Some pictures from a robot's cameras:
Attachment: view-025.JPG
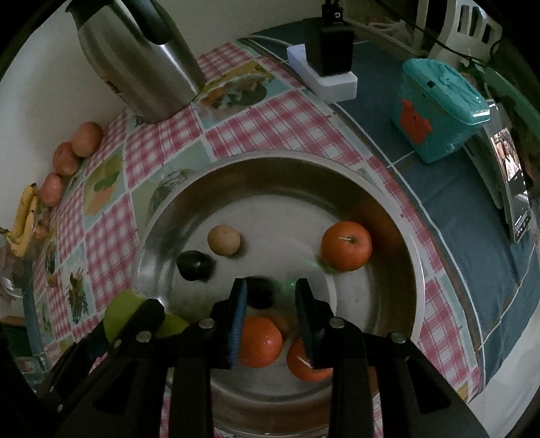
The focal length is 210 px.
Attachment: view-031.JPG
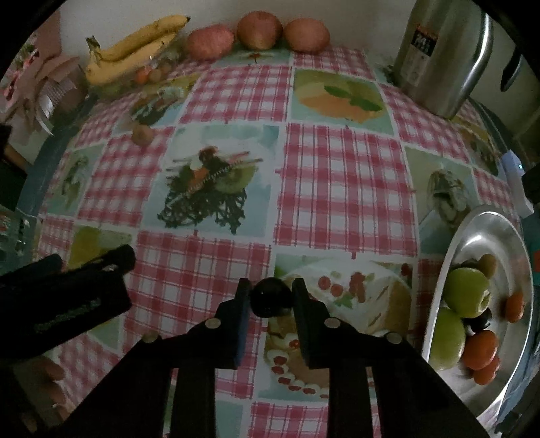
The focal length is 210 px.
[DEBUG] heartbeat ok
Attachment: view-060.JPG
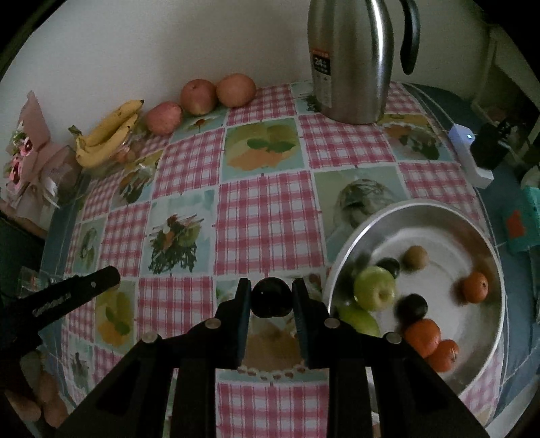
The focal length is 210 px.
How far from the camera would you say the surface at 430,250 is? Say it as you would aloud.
eighteen centimetres
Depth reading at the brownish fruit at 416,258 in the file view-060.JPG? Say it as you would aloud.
seventeen centimetres
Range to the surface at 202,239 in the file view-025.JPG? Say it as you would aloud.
eighteen centimetres
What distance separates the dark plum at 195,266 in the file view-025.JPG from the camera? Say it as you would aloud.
sixteen centimetres
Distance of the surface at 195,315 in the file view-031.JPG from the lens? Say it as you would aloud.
fourteen centimetres
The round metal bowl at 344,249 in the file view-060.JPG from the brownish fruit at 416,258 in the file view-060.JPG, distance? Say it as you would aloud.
eight centimetres
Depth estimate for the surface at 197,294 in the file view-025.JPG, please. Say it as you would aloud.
seventeen centimetres
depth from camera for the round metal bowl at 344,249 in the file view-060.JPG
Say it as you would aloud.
eighteen centimetres
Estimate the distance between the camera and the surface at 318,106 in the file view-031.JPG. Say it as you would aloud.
nineteen centimetres
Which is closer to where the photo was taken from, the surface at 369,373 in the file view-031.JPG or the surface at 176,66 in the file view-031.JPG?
the surface at 369,373 in the file view-031.JPG
